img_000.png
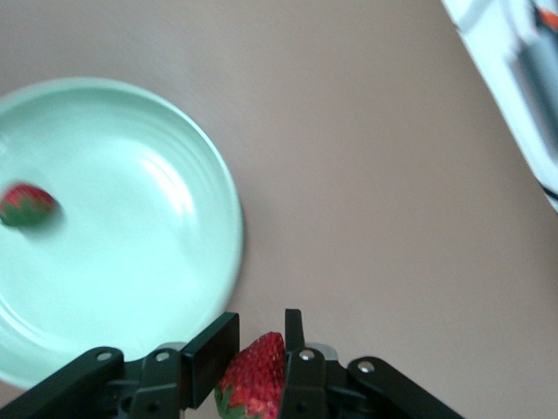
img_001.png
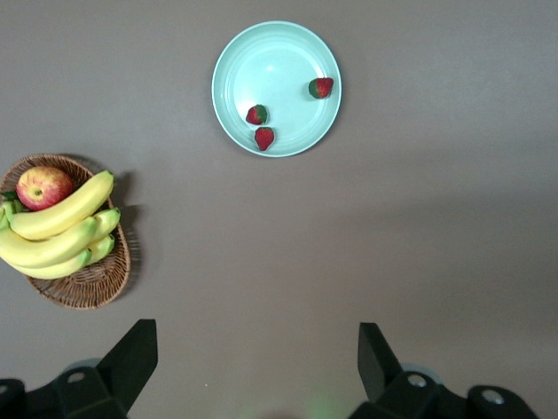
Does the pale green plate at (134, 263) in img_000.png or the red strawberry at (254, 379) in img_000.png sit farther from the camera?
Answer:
It's the pale green plate.
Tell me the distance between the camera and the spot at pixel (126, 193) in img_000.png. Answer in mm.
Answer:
Somewhere near 243 mm.
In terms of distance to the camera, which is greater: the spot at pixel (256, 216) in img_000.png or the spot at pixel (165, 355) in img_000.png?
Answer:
I'd go with the spot at pixel (256, 216) in img_000.png.
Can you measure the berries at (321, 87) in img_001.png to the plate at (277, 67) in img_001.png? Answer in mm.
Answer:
I get 80 mm.
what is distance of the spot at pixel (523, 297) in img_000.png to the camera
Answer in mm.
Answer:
Roughly 266 mm.
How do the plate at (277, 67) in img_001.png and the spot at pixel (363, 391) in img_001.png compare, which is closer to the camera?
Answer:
It's the plate at (277, 67) in img_001.png.
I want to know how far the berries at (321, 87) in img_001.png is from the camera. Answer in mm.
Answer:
513 mm or so.
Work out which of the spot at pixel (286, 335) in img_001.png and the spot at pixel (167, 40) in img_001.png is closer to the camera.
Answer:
the spot at pixel (167, 40) in img_001.png
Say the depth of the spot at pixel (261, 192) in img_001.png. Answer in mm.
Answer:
584 mm.
